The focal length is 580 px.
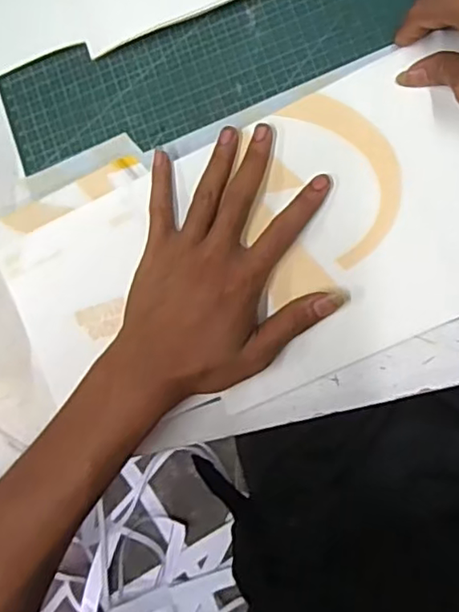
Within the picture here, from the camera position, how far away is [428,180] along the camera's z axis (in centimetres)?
35.1

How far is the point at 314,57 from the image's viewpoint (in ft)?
1.214

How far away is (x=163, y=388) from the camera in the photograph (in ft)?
1.230

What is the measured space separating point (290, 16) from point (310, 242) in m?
0.158

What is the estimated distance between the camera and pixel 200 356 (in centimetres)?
37.4

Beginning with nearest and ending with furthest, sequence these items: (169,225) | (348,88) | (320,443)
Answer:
1. (348,88)
2. (169,225)
3. (320,443)

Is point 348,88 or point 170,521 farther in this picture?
point 170,521

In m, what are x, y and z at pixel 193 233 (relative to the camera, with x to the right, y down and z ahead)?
(-0.022, -0.048, 0.383)

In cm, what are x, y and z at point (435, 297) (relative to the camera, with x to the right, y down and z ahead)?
(13.3, -0.5, 36.4)

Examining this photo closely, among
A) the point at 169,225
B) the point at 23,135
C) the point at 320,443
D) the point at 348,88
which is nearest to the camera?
the point at 348,88

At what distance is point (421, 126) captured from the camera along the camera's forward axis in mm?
346

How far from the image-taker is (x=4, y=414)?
486mm

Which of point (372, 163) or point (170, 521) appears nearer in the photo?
point (372, 163)

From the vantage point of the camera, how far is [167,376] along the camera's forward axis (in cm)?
37.5

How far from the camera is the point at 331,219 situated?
37.6cm

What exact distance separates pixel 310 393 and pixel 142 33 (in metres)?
0.278

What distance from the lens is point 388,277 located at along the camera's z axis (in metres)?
0.370

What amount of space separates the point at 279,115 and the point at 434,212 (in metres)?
0.123

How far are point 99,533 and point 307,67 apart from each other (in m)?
1.100

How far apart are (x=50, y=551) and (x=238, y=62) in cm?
32.4

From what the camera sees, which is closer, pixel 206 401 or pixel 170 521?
pixel 206 401

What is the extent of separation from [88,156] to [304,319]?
0.197 meters

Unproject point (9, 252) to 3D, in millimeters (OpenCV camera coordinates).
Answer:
(-155, -42, 446)
